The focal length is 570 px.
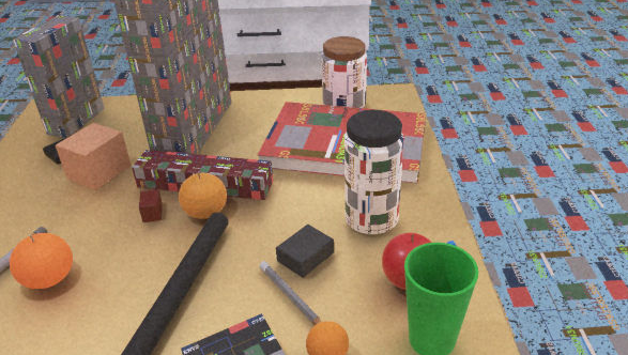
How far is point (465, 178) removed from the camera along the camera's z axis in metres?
2.074

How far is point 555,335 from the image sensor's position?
4.943 feet

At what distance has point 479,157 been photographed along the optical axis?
85.59 inches

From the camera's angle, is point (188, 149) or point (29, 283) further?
point (188, 149)

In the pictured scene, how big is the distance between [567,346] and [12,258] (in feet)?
4.387

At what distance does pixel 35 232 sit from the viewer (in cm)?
74.3

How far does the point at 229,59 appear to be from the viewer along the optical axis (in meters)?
1.961

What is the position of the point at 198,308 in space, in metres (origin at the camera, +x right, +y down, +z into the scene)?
(-0.127, 0.145, 0.648)

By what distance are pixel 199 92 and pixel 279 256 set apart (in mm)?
318

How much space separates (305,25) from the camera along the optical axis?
5.777ft

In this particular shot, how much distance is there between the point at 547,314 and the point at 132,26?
4.367ft

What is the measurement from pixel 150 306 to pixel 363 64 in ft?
1.651

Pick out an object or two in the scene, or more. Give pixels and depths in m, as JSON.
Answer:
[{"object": "ball", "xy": [327, 343], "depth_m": 0.555}, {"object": "box", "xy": [60, 75], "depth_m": 0.903}]

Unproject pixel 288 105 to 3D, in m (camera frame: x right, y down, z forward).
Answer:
(-0.042, -0.121, 0.960)

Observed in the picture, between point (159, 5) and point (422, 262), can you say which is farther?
point (159, 5)

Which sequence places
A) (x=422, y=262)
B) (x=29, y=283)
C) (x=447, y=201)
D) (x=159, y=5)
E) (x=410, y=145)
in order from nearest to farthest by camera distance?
(x=422, y=262) < (x=29, y=283) < (x=159, y=5) < (x=447, y=201) < (x=410, y=145)

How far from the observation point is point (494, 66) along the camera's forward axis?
279.6 centimetres

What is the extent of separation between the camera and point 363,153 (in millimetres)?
653
